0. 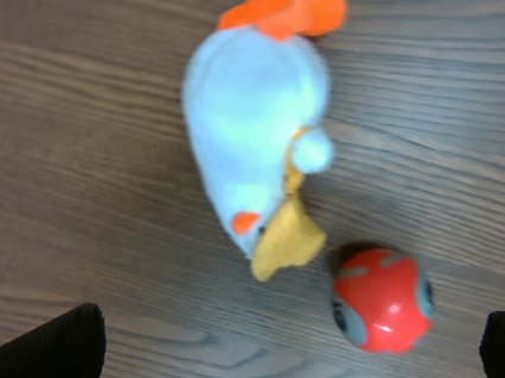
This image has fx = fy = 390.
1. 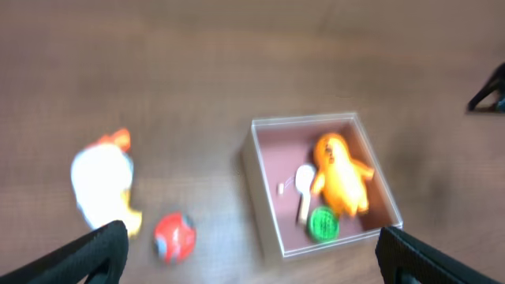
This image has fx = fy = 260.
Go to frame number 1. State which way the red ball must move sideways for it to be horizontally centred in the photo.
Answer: Right
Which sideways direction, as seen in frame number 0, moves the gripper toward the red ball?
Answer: Right
